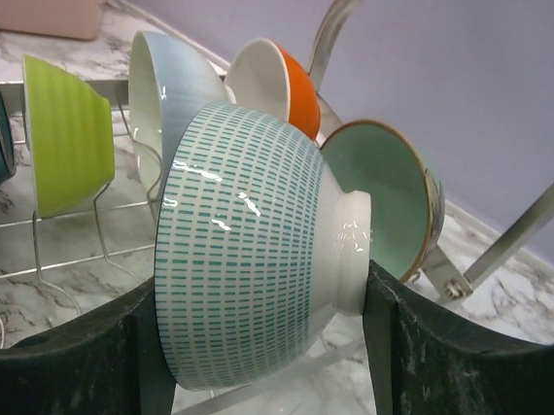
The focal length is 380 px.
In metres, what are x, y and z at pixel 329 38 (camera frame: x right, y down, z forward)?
(0.053, -0.168, 0.380)

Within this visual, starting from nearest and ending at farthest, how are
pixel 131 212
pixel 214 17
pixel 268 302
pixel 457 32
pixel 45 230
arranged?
pixel 268 302 < pixel 45 230 < pixel 131 212 < pixel 457 32 < pixel 214 17

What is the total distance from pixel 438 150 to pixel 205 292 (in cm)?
40.3

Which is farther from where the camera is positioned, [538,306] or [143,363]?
[538,306]

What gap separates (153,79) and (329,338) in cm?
24.7

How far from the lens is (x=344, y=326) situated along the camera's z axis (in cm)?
30.8

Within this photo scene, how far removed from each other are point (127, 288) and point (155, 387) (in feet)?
0.691

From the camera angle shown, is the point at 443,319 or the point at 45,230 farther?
the point at 45,230

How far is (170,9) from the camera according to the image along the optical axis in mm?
581

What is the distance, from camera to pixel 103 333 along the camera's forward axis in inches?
3.13

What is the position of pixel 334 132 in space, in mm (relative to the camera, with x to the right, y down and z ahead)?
(43, -55, 282)

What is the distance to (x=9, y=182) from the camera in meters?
0.338

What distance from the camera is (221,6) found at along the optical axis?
1.711 feet

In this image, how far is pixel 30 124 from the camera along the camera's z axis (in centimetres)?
22.0

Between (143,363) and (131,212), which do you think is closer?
(143,363)

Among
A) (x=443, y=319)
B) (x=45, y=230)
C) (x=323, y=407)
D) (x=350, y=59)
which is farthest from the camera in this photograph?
(x=350, y=59)

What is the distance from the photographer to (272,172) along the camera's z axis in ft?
0.370

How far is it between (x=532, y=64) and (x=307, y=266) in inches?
13.90

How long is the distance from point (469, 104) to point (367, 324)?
34.6 cm

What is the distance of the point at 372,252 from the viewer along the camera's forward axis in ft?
0.911

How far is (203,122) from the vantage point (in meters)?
0.117

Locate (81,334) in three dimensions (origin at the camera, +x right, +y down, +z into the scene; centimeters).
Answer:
(-4.1, 2.7, 8.1)

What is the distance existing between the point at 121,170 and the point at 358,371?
0.922 feet
